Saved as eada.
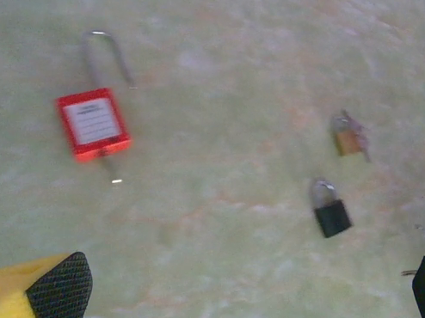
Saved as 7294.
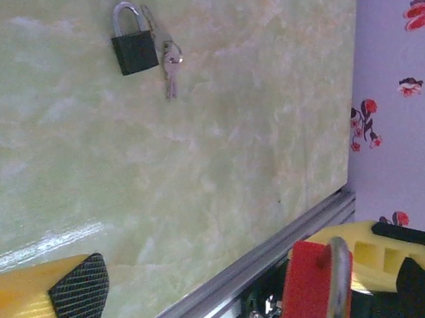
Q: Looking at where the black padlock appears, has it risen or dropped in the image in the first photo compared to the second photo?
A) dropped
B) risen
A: A
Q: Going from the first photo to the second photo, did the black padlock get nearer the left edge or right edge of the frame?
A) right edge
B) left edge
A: B
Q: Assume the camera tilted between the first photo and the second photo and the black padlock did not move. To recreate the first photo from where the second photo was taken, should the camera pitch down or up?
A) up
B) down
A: A
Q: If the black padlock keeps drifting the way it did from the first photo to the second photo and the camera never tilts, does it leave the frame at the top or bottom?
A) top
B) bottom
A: A
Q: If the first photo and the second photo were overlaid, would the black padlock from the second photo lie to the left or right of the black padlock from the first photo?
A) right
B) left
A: B
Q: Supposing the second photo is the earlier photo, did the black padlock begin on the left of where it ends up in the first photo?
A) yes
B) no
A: A
